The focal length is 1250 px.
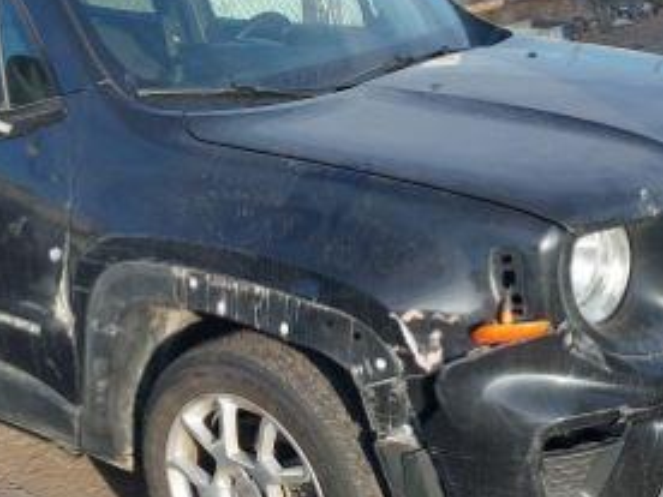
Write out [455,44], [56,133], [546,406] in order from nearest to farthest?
1. [546,406]
2. [56,133]
3. [455,44]

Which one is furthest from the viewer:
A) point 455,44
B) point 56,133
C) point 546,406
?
point 455,44

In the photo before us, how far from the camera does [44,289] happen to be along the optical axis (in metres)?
3.48

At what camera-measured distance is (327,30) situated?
398cm

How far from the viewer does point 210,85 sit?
349 centimetres

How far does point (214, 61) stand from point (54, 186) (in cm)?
60

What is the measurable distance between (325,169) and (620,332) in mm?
769

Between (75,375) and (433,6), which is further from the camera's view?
(433,6)

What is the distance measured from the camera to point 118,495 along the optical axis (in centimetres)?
410

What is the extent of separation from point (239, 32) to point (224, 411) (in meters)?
1.25

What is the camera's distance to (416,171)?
287 centimetres

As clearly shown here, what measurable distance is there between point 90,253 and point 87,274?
6 cm

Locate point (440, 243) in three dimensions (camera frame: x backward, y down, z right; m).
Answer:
(-2.73, -0.01, 0.24)

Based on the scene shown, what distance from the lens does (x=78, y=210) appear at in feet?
10.9

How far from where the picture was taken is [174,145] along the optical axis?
3.19 metres

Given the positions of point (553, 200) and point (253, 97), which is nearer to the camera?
point (553, 200)

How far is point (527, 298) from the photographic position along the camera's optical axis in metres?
2.69

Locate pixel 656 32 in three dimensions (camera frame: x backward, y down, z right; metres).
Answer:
(-12.75, -2.17, 3.27)

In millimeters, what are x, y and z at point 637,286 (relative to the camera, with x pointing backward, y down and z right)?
(-2885, 89, 700)

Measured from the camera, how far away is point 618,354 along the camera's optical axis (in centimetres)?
276

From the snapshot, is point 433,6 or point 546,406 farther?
point 433,6

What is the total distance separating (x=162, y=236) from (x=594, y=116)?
3.80ft

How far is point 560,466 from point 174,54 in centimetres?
163
